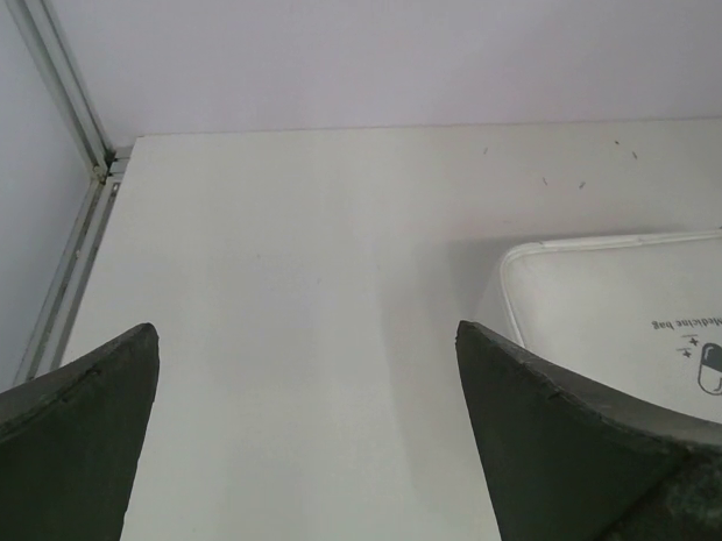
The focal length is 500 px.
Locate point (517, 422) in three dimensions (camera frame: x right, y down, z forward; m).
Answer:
(0.033, 0.032, 0.109)

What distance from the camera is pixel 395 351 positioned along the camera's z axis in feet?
1.511

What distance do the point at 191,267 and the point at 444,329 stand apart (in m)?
0.262

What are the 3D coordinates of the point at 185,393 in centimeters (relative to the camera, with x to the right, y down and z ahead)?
(-15.2, 10.7, 42.2)

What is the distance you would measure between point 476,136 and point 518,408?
0.606m

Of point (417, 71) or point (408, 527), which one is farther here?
point (417, 71)

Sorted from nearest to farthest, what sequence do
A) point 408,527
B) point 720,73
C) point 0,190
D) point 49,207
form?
point 408,527 < point 0,190 < point 49,207 < point 720,73

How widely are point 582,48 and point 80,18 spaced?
57.2 centimetres

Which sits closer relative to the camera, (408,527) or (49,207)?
(408,527)

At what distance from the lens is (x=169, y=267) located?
0.509m

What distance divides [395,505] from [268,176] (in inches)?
15.52

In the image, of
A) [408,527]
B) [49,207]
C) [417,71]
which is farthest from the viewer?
[417,71]

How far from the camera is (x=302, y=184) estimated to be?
59.7 centimetres

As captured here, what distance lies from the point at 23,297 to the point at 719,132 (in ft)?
2.813

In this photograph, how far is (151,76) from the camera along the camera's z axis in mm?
582

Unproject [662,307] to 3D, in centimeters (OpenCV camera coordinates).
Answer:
(22.4, 2.8, 39.5)

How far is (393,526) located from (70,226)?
1.599 feet

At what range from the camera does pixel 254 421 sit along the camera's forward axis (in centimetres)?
41.1

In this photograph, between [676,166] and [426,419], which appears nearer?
[426,419]

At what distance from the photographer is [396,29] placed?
0.572m

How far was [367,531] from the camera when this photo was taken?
0.364 m

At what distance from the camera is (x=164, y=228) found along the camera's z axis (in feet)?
1.777

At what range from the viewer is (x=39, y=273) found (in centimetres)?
50.6
